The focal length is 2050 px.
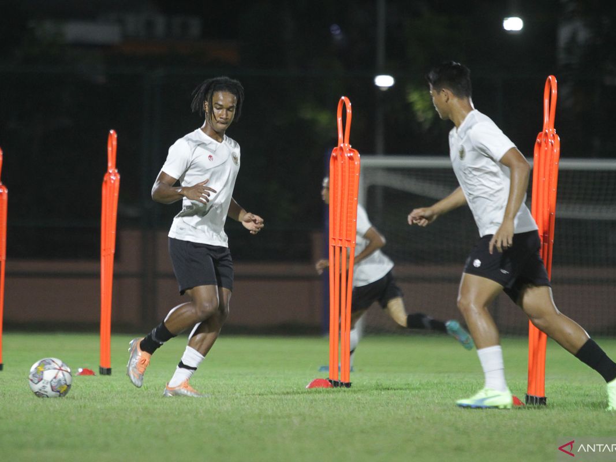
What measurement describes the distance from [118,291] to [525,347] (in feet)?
27.7

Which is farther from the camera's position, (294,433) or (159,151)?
(159,151)

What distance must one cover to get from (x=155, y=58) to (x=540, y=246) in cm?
6228

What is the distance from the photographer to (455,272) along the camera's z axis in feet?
106

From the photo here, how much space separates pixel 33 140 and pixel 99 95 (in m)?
1.51

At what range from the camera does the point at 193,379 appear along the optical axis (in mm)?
16407

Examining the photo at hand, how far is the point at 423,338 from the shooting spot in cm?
3109

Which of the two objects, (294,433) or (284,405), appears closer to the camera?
(294,433)

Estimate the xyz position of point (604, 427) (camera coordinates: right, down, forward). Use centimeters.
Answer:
(151, 100, 1048)

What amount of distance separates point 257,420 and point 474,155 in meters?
2.10

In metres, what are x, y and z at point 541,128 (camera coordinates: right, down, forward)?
(4.04, -1.78, 35.53)

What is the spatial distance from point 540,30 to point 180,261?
4567 centimetres

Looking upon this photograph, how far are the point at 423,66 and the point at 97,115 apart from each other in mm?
20320

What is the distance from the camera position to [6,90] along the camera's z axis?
121 ft

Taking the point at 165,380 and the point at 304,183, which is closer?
the point at 165,380

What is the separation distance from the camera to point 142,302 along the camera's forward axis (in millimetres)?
33096

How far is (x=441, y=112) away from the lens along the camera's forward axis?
12.2 meters

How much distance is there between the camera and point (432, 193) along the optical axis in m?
33.8

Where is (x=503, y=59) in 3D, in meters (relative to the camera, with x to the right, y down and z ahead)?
(5.66, -4.96, 59.28)

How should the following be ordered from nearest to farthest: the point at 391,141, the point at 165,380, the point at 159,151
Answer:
1. the point at 165,380
2. the point at 159,151
3. the point at 391,141

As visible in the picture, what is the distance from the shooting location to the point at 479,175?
11.9 meters

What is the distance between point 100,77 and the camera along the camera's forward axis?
4513 cm

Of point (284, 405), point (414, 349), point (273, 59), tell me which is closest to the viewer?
point (284, 405)
